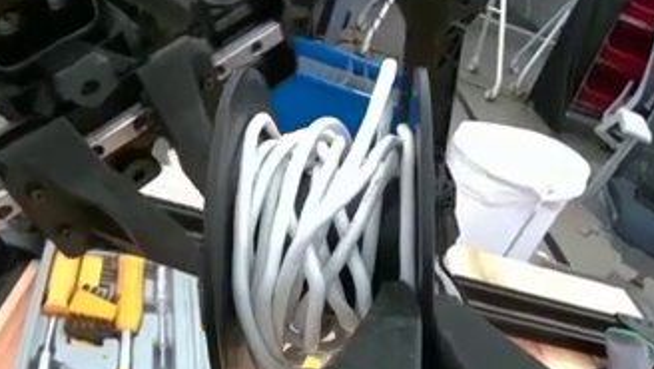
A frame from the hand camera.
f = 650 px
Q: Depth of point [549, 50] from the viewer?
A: Around 476.5 centimetres.
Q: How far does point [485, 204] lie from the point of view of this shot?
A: Around 178.4 centimetres.
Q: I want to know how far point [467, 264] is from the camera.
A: Around 83.0 centimetres.
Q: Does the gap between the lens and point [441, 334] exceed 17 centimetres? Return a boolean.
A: False
